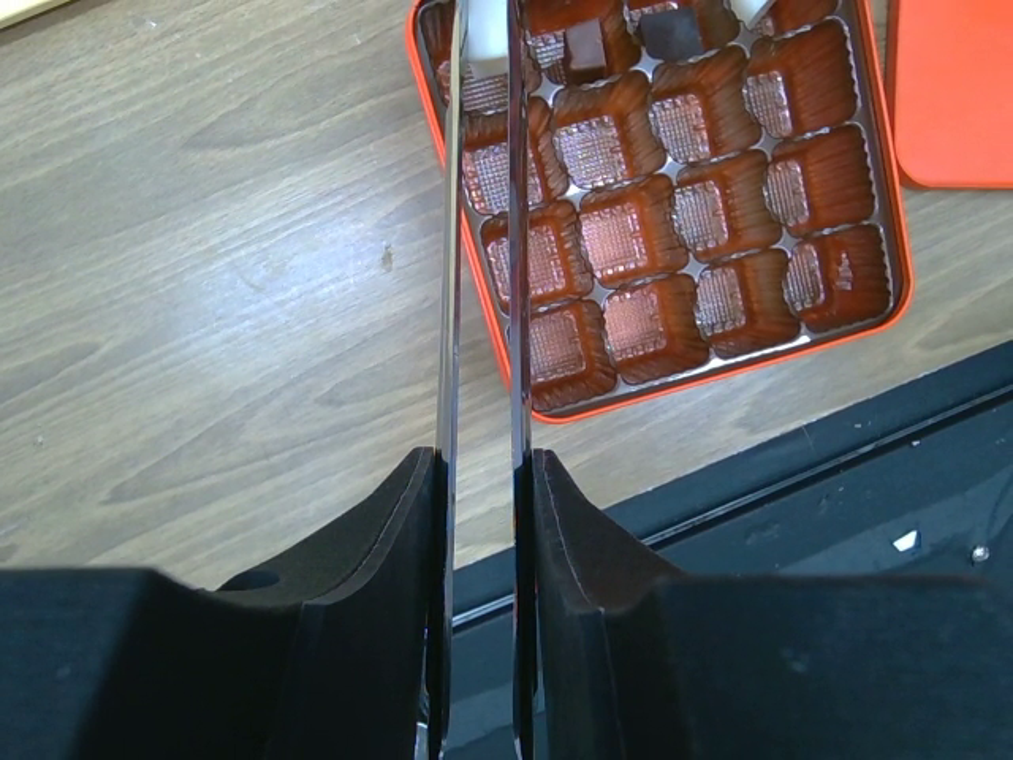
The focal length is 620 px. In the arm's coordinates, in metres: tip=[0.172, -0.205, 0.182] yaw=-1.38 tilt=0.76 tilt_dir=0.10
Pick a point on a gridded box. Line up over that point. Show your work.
Gridded box: pixel (720, 357)
Where the gripper would land: (470, 385)
Offset right in the image: about 0.109 m
Offset up in the image: about 0.017 m
Image right, in the arm's axes = (cos(yaw), sin(yaw)) = (cos(-1.38), sin(-1.38)) = (0.190, -0.982)
Image up, in the arm's axes = (-sin(yaw), cos(yaw)) = (0.982, 0.190)
Move = offset right * image right + offset up * image up = 0.109 * (0.190, -0.982) + 0.017 * (0.982, 0.190) = (0.037, -0.104) m
New position = tip + move = (0.172, -0.205) + (0.037, -0.104) = (0.209, -0.309) m
Length of the move = sqrt(0.037^2 + (-0.104)^2) = 0.110 m
Already lined up (within 0.02 m)? 0.110 >= 0.02, so no
